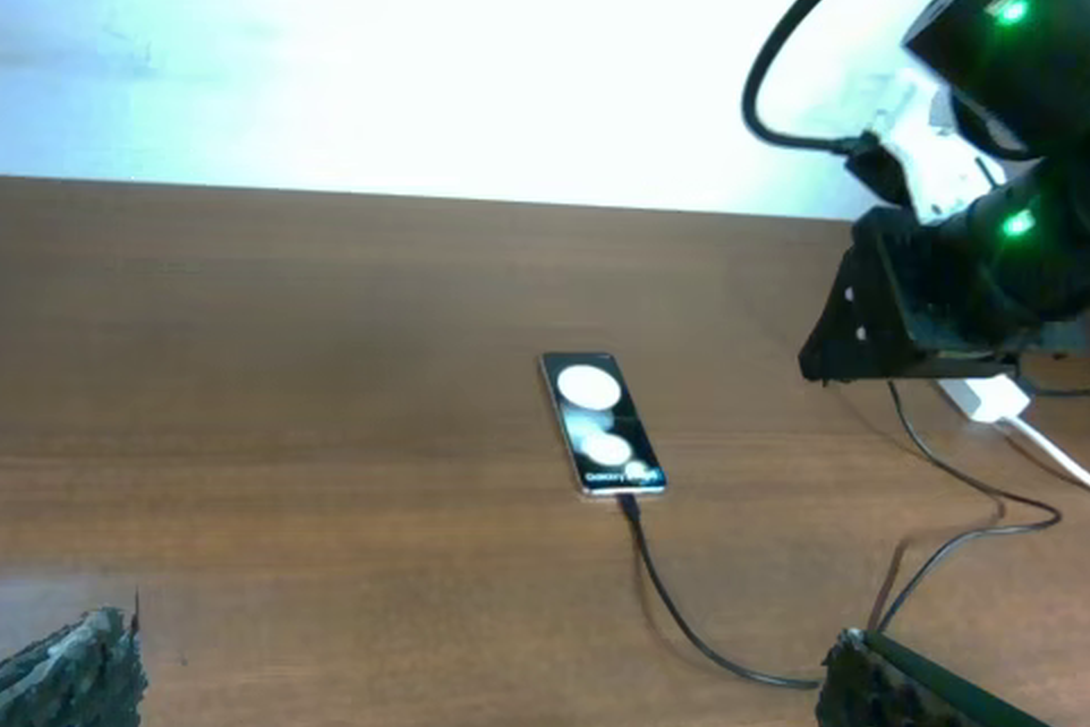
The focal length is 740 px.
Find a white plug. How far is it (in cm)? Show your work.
Location: (991, 399)
Edges: (955, 401), (1028, 398)
Size in pixels = sqrt((1028 - 955)^2 + (401 - 398)^2) = 73 px
True size: about 7.1 cm
Distance = focal length * true size / size in pixels = 740 * 7.1 / 73 = 72.0 cm
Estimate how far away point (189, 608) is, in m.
0.449
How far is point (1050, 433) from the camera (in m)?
0.720
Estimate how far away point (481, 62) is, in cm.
78.2
